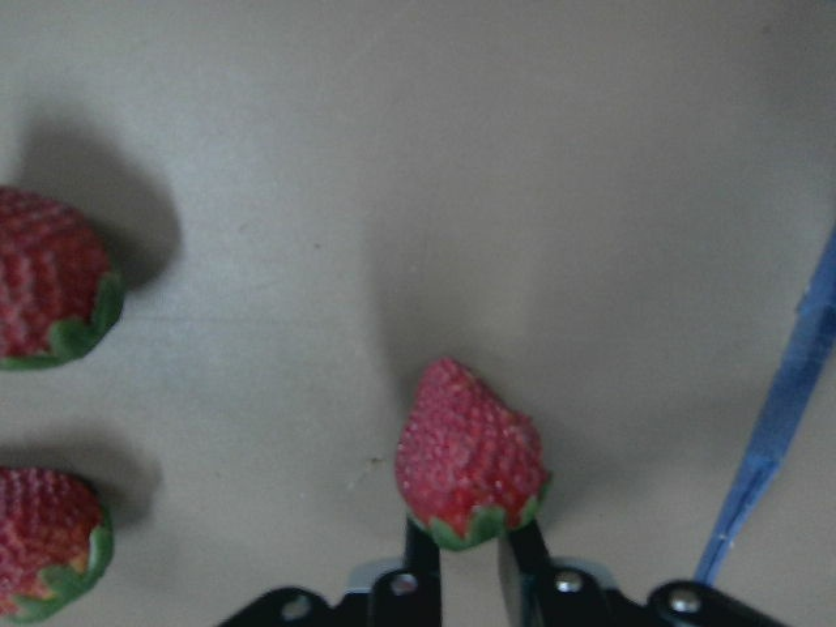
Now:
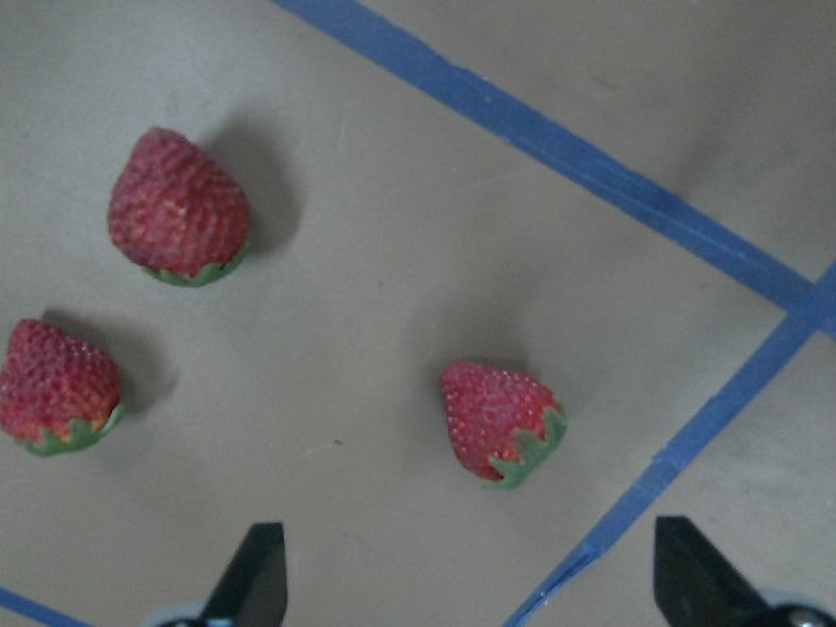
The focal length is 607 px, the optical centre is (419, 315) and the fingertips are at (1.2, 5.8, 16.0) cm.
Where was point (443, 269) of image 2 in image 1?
[383, 189]
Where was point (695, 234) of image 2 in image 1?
out of view
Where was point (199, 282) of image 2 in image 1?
[68, 353]
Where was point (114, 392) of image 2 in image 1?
[85, 515]
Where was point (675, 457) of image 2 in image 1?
[829, 297]
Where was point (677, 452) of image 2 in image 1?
[828, 289]
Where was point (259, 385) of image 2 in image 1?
[250, 434]
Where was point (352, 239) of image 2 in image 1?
[249, 210]
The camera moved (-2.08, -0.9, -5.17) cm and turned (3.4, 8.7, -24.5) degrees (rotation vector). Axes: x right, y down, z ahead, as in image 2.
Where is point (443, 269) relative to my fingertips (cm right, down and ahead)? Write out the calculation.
Same point in image 1: (383, 189)
Lens distortion: small
Corrected for the turn = (383, 189) rotated by (-3.4, -8.7, 24.5) degrees = (341, 201)
Shift in x = 341 - 443 = -102 px
Pixels from centre = 341 - 419 = -78 px
Depth = (focal length × move right - pixels from centre × move ahead) / shift = (607 × (-2.08) - (-78) × (-5.17)) / (-102) = (-1262.56 - 403.26) / (-102) = -1665.82 / (-102) = 16.3 cm
Right of the camera = (x - centre x) × depth / focal length = (443 - 419) × 16.3 / 607 = 0.6 cm
Down from the camera = (y - centre y) × depth / focal length = (269 - 315) × 16.3 / 607 = -1.2 cm
From the fingertips = (right, down, depth) - fingertips = (0.6, -1.2, 16.3) - (1.2, 5.8, 16.0) = (-0.6, -7.0, 0.3) cm
Between the fingers? no
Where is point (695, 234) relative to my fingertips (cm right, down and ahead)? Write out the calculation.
Same point in image 1: out of view, so can't triangulate
Depth by eye ≈ 15.9 cm
Right of the camera = (x - centre x) × depth / focal length = (695 - 419) × 15.9 / 607 = 7.2 cm
Down from the camera = (y - centre y) × depth / focal length = (234 - 315) × 15.9 / 607 = -2.1 cm
From the fingertips = (right, down, depth) - fingertips = (7.2, -2.1, 15.9) - (1.2, 5.8, 16.0) = (6.0, -7.9, -0.1) cm
Between the fingers? no
